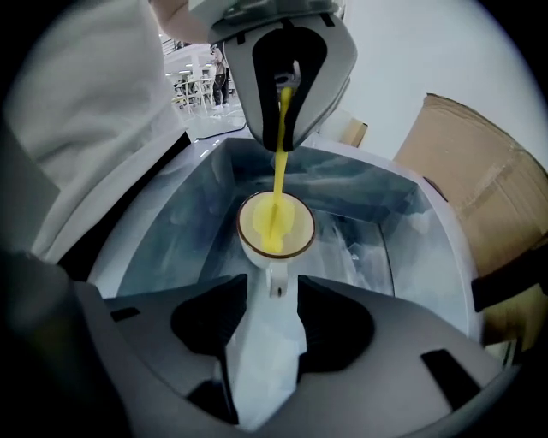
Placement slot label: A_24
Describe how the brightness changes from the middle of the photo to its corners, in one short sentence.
The middle is brightly lit, while the corners fade to black.
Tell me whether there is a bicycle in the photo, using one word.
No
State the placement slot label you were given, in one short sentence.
The placement slot label is A_24.
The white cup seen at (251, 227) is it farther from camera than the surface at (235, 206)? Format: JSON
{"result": false}
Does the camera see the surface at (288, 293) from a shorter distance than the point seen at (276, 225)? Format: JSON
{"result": false}
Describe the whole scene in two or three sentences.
A wide-angle view looks past dark and grey gripper parts toward a light-coloured cup with a dark rim. Something yellow extends down into the cup from a grey and black device above, with a grey-blue container behind it. Brown cardboard is on the right, and a bright room with a person standing is visible in the background.
